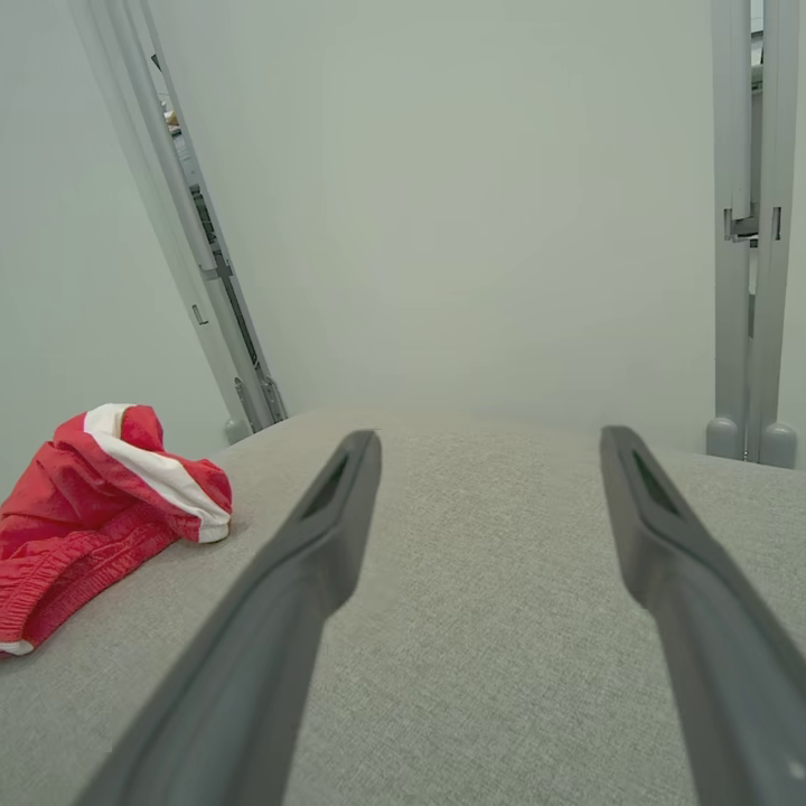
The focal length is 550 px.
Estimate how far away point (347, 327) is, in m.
1.085
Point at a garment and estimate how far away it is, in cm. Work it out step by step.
Position in the image: (109, 496)
Edges: (34, 457), (109, 584)
Size in the image = sqrt((109 - 34)^2 + (584 - 457)^2) = 147 px
Physical size: about 11.0 cm
Depth = focal length * physical size / size in the image = 550 * 11.0 / 147 = 41.2 cm
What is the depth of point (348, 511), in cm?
9.0
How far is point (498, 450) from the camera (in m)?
0.493
